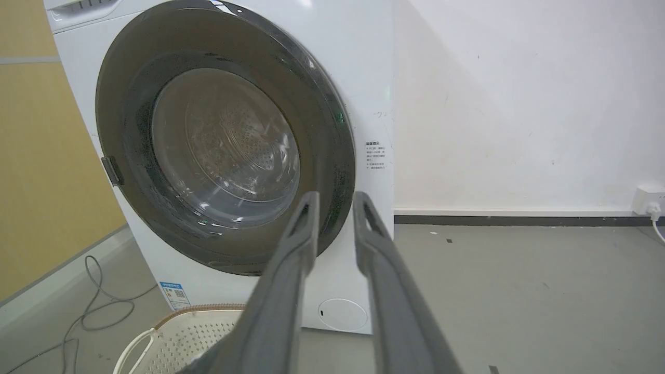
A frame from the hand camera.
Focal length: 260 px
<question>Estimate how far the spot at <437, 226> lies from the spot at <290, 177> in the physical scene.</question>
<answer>about 737 mm</answer>
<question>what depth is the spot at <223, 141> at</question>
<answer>about 495 mm</answer>
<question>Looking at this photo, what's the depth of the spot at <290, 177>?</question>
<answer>about 491 mm</answer>
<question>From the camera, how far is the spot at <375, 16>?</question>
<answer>about 328 mm</answer>
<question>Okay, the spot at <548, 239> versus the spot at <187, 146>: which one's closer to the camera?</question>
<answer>the spot at <187, 146></answer>
